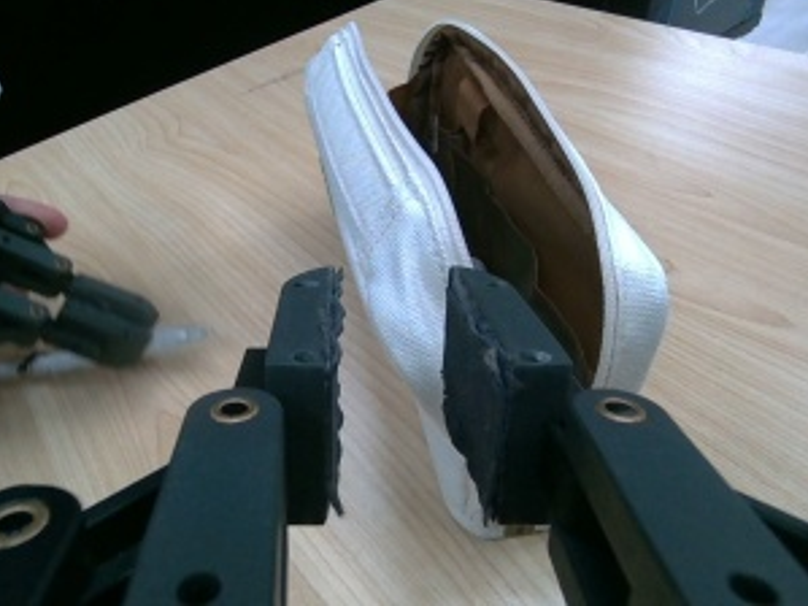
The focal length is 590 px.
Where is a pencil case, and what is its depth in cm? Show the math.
Location: (404, 136)
Opposite edges: (366, 305), (610, 202)
Apparent span = sqrt((610 - 366)**2 + (305 - 202)**2) = 265 px
True span ~ 6.9 cm
Distance = focal length * true span / apparent span = 590 * 6.9 / 265 = 15.4 cm
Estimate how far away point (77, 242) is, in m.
0.360
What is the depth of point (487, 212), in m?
0.235
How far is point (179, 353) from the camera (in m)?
0.280
